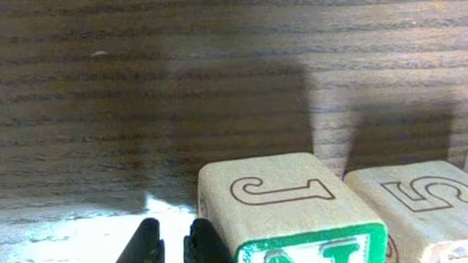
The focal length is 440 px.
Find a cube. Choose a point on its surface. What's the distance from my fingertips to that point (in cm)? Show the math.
Where the fingertips would meet: at (167, 243), depth: about 9.5 cm
Cube: at (299, 230), depth: about 7.8 cm
Forward = object depth - fingertip depth = 7.8 - 9.5 = -1.7 cm
Right of the fingertips: about 2.4 cm
Down from the fingertips: about -0.8 cm
Straight-line distance = sqrt(forward^2 + right^2 + down^2) = sqrt((-1.7)^2 + 2.4^2 + (-0.8)^2) = 3.0 cm
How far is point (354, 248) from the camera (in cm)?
8.0
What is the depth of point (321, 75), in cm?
10.2
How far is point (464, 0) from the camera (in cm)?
10.2
